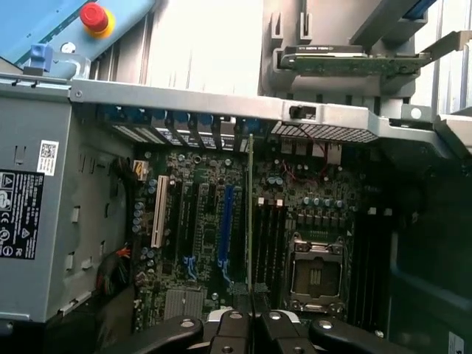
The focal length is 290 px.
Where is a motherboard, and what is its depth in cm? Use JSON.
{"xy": [189, 258], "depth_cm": 34.7}
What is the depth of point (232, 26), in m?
0.39
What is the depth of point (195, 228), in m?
0.36
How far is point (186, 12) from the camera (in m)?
0.39
